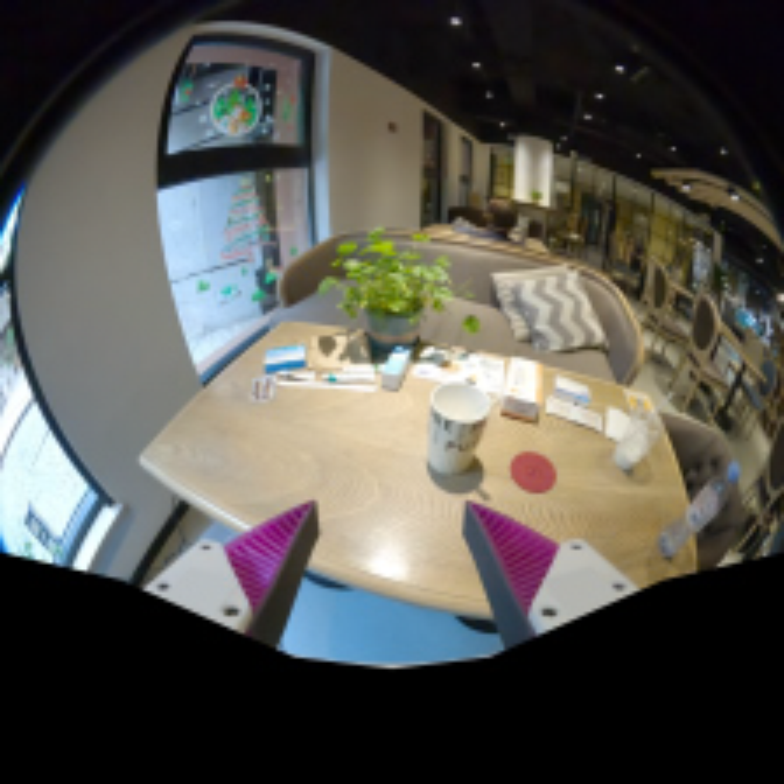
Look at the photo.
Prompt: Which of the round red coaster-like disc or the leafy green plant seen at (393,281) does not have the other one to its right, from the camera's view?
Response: the round red coaster-like disc

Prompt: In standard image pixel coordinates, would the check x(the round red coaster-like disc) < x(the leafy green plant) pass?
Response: no

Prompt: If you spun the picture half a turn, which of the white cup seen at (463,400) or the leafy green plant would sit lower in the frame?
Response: the leafy green plant

